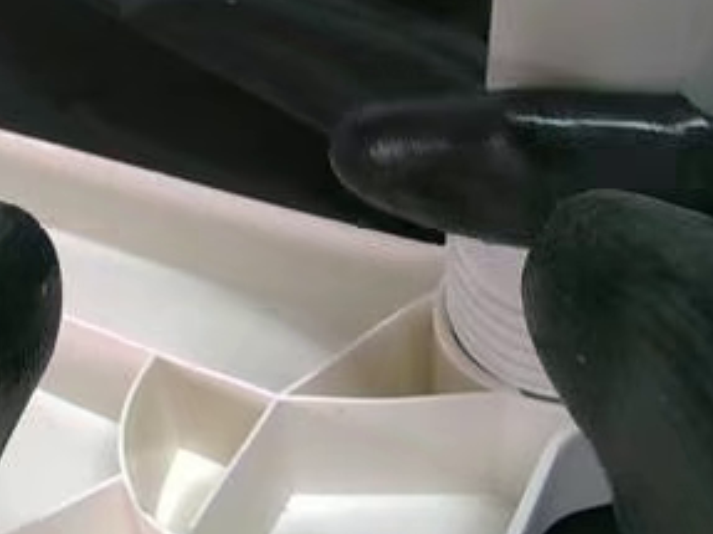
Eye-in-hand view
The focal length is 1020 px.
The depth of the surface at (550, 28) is 15.7 cm.
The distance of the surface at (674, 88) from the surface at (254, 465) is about 10.4 cm.
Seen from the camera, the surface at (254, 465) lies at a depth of 20.0 cm.
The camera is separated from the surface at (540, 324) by 10.5 cm.
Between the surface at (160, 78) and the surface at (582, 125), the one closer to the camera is the surface at (582, 125).
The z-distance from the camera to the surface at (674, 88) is 15.9 cm.
